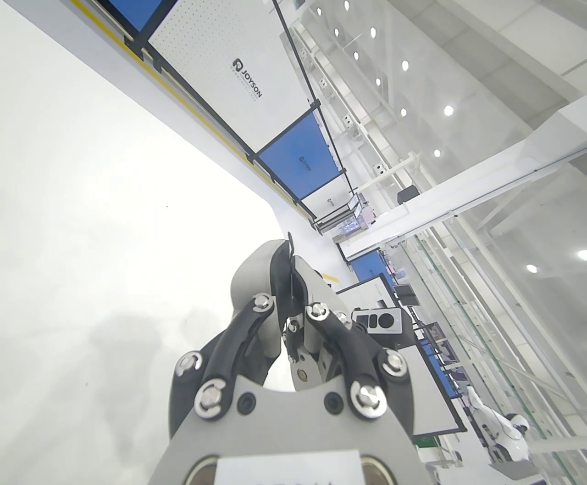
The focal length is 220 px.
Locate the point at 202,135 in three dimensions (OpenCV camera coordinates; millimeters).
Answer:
(-785, -1084, 1874)

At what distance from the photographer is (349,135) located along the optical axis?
4.598m

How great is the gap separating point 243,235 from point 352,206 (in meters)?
3.738

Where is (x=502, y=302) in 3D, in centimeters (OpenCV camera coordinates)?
(376.9, 82.4, 357.4)

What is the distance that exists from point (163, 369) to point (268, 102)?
257.3 centimetres

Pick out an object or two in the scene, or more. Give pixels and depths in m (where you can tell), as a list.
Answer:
- panels (229,79): 1.862 m
- tie (291,274)

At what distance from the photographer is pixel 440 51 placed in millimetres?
2912

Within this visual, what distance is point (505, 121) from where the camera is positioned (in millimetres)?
2576

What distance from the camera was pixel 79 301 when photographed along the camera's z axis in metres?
0.179

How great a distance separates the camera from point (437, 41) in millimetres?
2931

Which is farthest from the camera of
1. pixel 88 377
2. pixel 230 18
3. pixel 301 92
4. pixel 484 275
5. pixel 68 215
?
pixel 484 275

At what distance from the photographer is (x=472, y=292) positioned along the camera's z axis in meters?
4.079

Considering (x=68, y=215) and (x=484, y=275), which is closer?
(x=68, y=215)

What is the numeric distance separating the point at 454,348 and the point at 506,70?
14.630 ft

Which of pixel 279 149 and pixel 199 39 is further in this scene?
pixel 279 149

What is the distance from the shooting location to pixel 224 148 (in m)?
2.175

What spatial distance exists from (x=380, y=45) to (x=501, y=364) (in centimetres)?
651.8

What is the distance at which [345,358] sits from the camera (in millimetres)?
71
